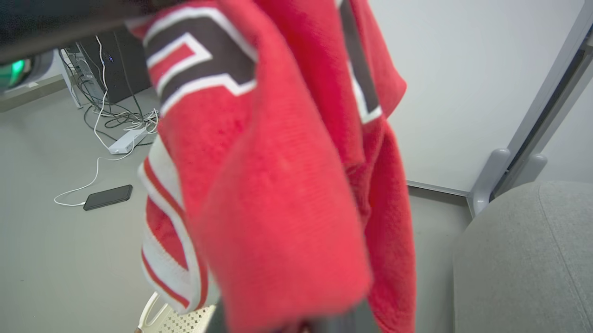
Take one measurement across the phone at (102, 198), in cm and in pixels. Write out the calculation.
Physical size: about 17.1 cm
Opposite edges: (85, 203), (131, 191)
Size in pixels = sqrt((131 - 85)^2 + (203 - 191)^2) = 48 px
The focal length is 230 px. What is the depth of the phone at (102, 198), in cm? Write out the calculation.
Depth = focal length * physical size / size in pixels = 230 * 17.1 / 48 = 81.9 cm
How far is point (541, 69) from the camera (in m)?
0.423
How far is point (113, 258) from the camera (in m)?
0.635
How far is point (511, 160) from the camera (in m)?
0.551
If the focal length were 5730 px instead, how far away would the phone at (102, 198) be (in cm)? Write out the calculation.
Depth = focal length * physical size / size in pixels = 5730 * 17.1 / 48 = 2041.3 cm
